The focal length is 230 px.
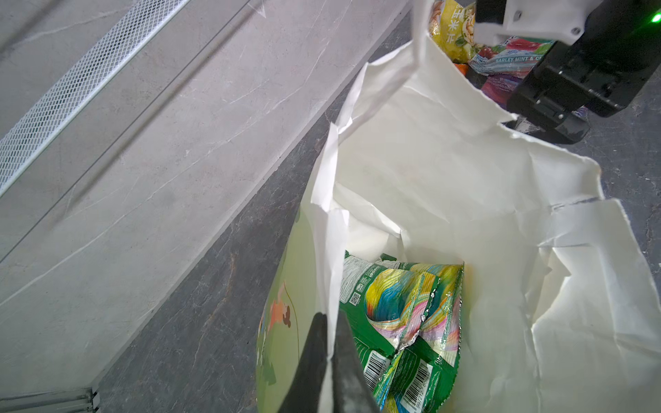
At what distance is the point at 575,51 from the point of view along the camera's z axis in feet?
0.57

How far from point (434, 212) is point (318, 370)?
200mm

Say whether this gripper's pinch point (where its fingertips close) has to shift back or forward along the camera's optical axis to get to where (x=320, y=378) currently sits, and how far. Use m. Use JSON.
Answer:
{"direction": "back", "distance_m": 0.029}

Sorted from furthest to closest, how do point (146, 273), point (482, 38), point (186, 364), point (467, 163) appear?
point (146, 273) → point (186, 364) → point (482, 38) → point (467, 163)

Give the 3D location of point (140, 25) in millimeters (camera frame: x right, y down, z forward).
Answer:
(-205, -173, 248)

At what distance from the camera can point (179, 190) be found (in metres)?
0.42

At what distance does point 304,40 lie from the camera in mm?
459

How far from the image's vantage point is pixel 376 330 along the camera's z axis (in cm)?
22.5

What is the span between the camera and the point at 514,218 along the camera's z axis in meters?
0.18

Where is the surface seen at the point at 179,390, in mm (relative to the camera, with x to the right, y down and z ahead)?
(-245, 293, 375)

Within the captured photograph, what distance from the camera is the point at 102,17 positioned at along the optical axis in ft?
0.91

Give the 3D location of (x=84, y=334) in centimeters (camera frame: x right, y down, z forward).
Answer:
(-44.3, 23.1, 41.6)

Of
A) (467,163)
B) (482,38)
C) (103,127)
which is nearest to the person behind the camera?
(467,163)

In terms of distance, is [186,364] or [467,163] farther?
[186,364]

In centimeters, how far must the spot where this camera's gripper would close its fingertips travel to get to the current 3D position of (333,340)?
2.3

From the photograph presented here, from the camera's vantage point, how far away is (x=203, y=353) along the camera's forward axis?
0.39 meters

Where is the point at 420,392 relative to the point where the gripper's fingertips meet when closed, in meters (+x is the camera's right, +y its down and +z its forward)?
(0.077, 0.107, 0.103)

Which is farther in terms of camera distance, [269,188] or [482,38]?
[269,188]

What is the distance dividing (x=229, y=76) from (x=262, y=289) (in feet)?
1.14

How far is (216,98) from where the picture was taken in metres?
0.40

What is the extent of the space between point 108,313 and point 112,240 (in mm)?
150

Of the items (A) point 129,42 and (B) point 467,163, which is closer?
(B) point 467,163

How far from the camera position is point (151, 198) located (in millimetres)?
396

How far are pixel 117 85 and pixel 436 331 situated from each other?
0.47 m

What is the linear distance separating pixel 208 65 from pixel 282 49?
0.460ft

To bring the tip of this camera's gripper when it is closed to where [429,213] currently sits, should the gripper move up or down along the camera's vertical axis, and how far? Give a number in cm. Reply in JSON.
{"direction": "up", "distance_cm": 3.6}

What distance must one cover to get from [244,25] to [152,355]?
1.883 ft
